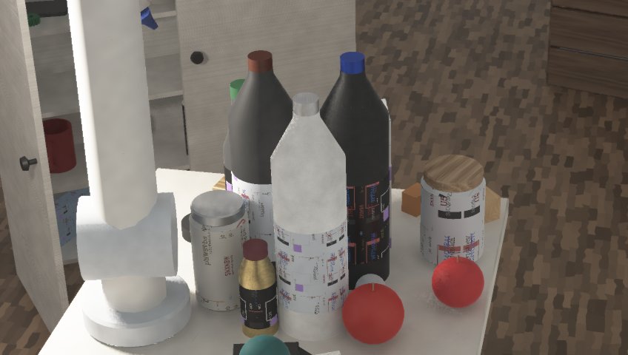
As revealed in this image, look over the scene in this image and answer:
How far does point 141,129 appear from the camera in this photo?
1.614 metres

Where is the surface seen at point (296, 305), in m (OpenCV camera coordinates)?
(-0.021, 0.155, 1.689)

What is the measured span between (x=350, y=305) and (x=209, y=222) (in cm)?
19.9

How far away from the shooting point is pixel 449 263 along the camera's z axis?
1.741 m

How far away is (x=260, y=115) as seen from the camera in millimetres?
1696

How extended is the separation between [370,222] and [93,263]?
34.9 cm

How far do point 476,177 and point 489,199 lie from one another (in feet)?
0.471

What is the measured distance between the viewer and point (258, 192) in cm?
174.2

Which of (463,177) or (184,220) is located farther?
(184,220)

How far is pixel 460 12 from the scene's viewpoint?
13.778 ft

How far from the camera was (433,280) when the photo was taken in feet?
5.733

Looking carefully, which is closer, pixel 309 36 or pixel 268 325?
pixel 268 325

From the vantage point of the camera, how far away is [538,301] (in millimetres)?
2893

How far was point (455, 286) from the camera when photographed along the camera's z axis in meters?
1.724

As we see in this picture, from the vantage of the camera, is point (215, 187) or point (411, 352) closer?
point (411, 352)

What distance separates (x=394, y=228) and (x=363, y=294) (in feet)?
0.878

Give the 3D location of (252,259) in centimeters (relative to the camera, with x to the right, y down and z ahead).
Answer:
(-7.3, 9.9, 166.7)
